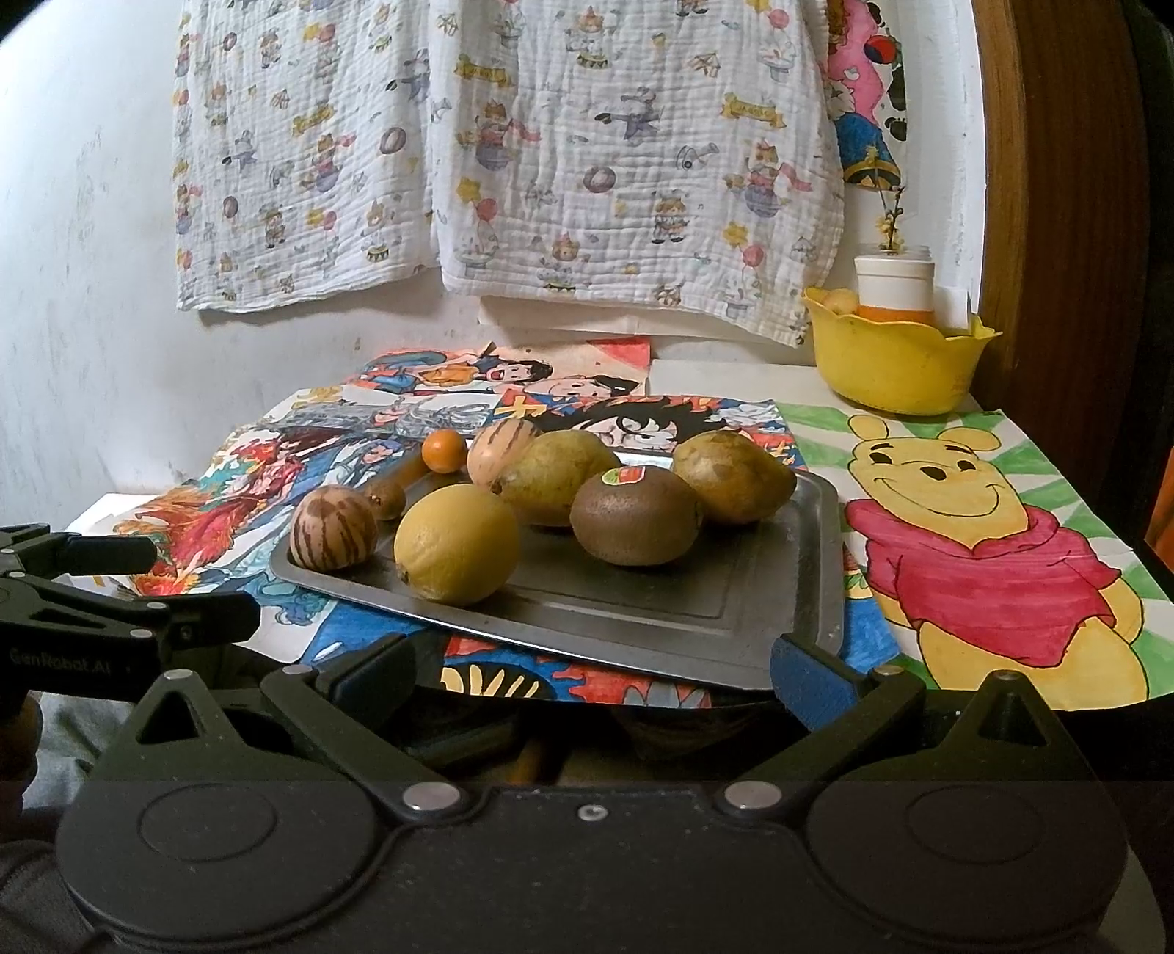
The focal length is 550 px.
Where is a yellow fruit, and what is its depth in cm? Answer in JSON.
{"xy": [458, 544], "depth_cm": 23.0}
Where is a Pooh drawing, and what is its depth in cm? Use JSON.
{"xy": [992, 584], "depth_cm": 25.6}
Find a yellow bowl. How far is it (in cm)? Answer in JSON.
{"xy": [886, 365], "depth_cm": 43.7}
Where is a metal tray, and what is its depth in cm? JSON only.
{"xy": [703, 617], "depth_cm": 24.6}
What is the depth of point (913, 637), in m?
0.221
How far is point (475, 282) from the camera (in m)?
0.576
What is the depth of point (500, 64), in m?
0.473
